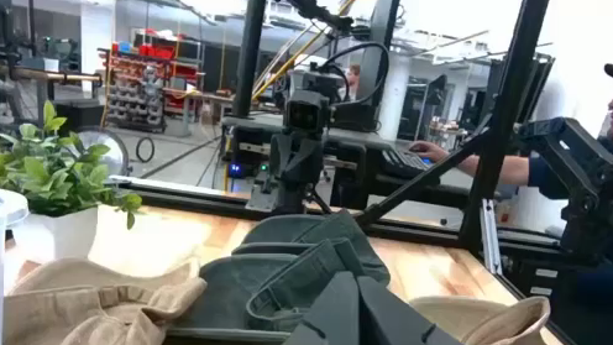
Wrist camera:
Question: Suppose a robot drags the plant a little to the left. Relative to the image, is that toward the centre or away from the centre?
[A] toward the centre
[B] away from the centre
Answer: B

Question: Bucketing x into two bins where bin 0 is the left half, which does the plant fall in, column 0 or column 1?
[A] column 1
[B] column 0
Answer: B

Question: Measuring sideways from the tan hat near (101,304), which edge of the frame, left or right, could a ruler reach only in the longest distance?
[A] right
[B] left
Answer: A

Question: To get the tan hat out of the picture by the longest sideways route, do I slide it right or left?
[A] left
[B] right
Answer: B

